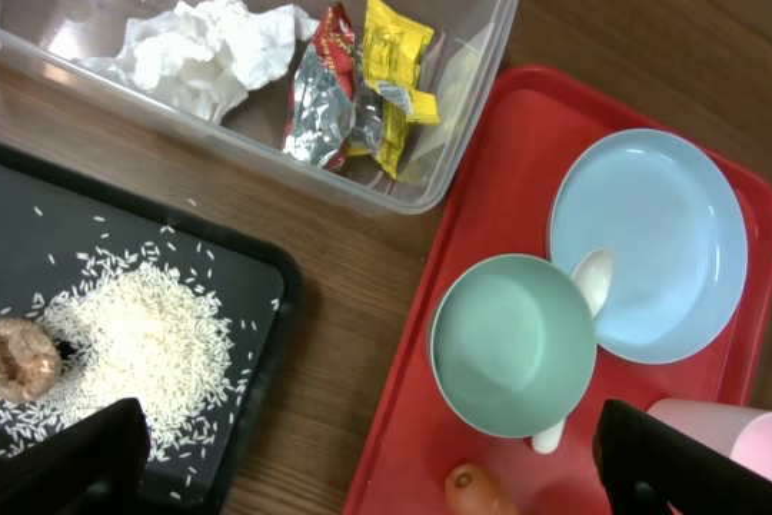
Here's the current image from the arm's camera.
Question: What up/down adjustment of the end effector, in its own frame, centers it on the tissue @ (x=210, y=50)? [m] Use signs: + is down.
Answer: -0.06

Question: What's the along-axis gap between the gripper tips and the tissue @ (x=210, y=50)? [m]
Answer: 0.22

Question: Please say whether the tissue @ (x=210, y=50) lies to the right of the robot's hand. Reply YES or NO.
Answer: NO

